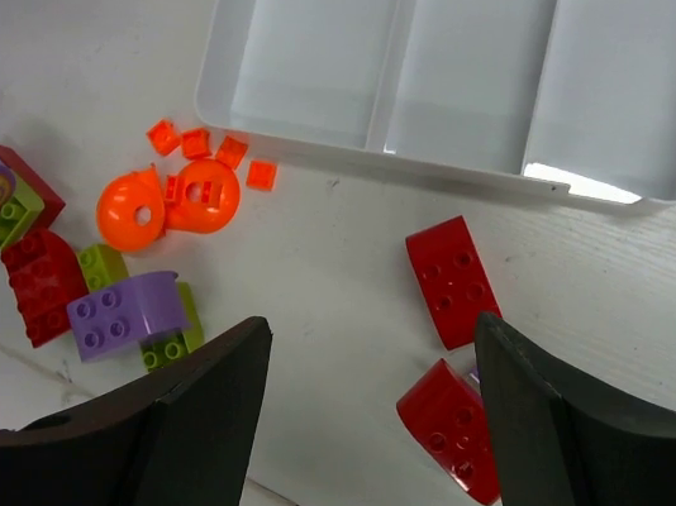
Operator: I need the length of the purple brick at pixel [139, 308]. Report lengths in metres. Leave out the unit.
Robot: 0.06
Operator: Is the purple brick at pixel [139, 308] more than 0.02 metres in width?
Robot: Yes.
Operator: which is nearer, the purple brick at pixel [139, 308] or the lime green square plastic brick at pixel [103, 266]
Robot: purple brick
